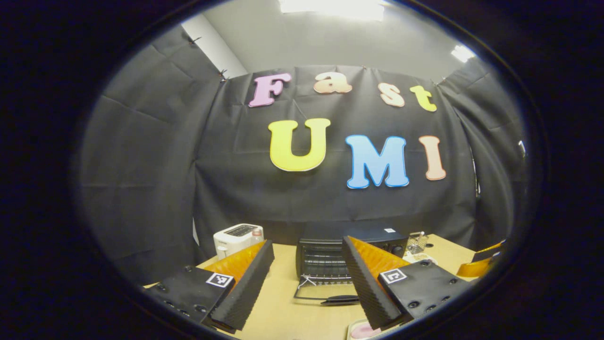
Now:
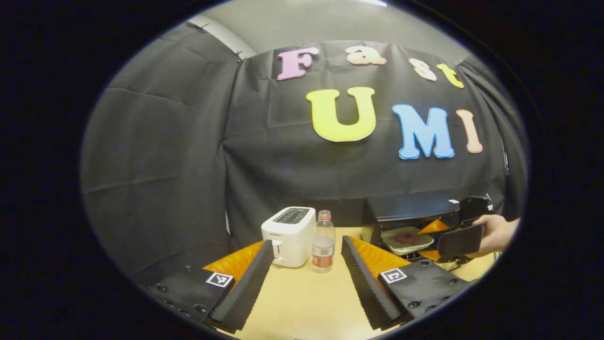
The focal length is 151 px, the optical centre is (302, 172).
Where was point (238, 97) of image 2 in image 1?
[213, 120]
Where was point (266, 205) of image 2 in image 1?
[227, 220]
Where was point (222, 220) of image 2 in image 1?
[189, 228]
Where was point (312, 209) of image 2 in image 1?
[260, 227]
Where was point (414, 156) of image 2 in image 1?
[362, 185]
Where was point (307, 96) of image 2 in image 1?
[270, 126]
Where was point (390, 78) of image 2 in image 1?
[351, 107]
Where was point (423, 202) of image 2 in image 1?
[356, 230]
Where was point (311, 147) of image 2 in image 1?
[267, 174]
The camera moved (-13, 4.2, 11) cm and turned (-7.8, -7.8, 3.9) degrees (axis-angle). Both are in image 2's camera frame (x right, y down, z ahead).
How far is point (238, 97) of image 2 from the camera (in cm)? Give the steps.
In image 1: (213, 120)
Lens distortion: too large to triangulate
Depth ~ 77.8 cm
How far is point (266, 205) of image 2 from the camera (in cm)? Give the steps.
In image 1: (227, 220)
Lens distortion: too large to triangulate
Depth ~ 78.3 cm
